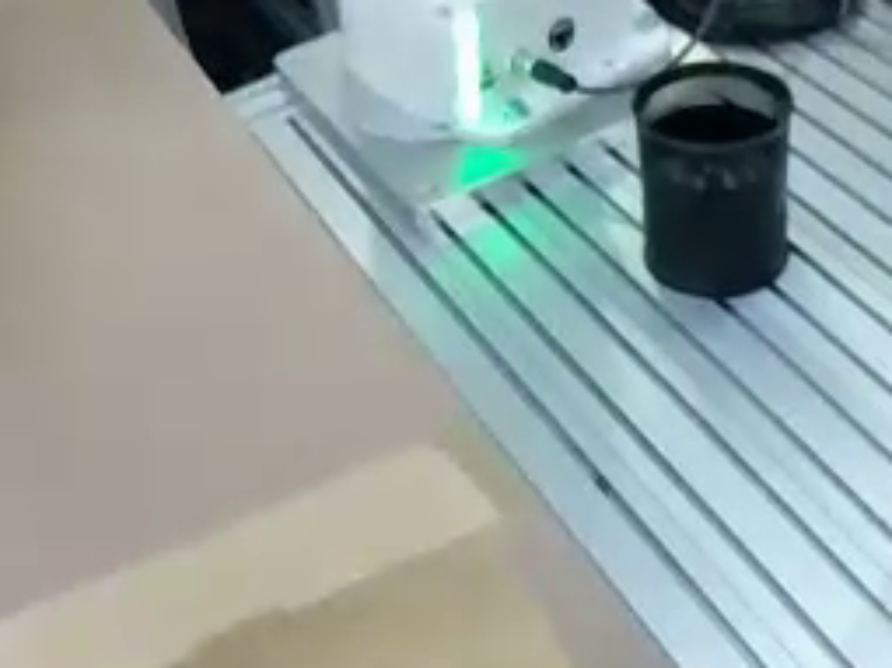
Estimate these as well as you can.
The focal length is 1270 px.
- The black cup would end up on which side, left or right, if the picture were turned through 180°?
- Left.
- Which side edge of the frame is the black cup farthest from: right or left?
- Left.
